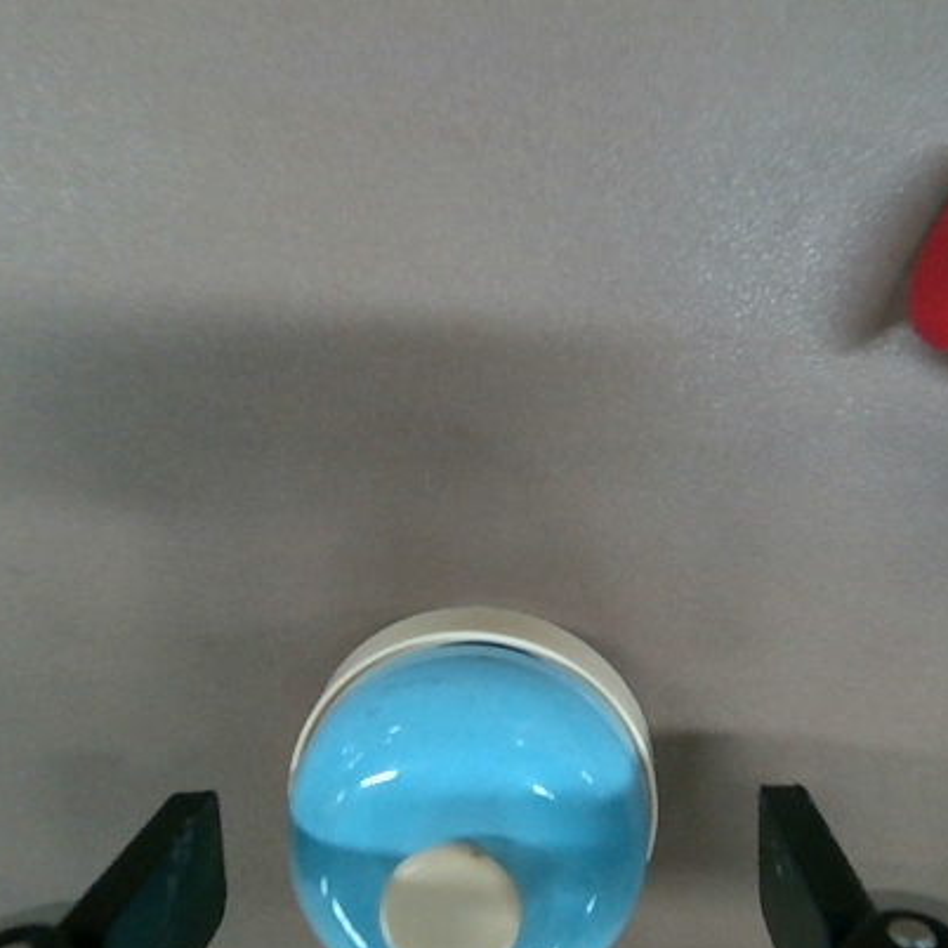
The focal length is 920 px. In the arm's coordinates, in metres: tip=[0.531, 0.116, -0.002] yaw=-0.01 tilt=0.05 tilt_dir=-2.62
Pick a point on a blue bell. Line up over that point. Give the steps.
Blue bell: at (470, 838)
Spot straight below the gripper: (489, 805)
Gap right in the image ≈ 0.001 m
Gap up in the image ≈ 0.011 m (as if seen from straight overhead; perspective puts the point's pixel below the landing spot)
Image right, in the arm's axes = (cos(yaw), sin(yaw)) = (cos(-0.01), sin(-0.01)) = (1.000, -0.010)
Image up, in the arm's axes = (-sin(yaw), cos(yaw)) = (0.010, 1.000)
Move = gap right * image right + gap up * image up = 0.001 * (1.000, -0.010) + 0.011 * (0.010, 1.000) = (0.001, 0.011) m
Goal = tip + move = (0.531, 0.116) + (0.001, 0.011) = (0.532, 0.127) m
Distance to move = sqrt(0.001^2 + 0.011^2) = 0.011 m
Lined up to begin with (within 0.02 m)? 0.011 < 0.02, so yes
